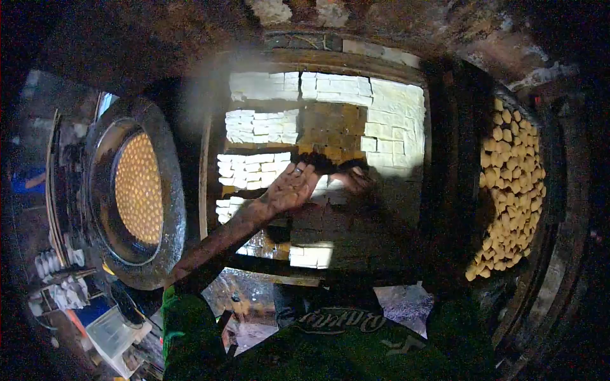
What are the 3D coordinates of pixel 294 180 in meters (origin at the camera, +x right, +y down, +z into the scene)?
(-0.025, -0.026, 0.414)

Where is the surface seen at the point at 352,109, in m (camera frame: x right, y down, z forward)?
(0.117, -0.213, 0.454)

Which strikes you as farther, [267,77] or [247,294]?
[247,294]

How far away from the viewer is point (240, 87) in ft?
1.425

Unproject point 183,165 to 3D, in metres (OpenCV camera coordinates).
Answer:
(-0.480, -0.107, 0.649)

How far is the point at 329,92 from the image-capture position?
0.429m

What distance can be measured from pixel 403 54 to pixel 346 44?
0.239 meters

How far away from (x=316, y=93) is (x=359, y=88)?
11.2cm

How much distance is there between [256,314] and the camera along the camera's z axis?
1.416m

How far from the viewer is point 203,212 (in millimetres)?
440

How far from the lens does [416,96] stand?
0.435 m

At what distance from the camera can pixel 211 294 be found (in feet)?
4.568

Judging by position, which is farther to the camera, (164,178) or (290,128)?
(164,178)

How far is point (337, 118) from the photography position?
46.1 centimetres

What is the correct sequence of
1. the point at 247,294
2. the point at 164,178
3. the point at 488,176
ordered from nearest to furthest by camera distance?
the point at 488,176
the point at 164,178
the point at 247,294

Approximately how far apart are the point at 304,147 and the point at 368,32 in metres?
0.621

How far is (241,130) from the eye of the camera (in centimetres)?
44.0

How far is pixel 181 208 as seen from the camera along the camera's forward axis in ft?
2.137

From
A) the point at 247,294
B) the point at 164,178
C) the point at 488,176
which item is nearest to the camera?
the point at 488,176

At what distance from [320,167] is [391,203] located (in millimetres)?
198

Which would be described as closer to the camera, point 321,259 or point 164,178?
point 321,259

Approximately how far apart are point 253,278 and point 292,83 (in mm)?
1348

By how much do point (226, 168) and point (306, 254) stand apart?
0.955ft
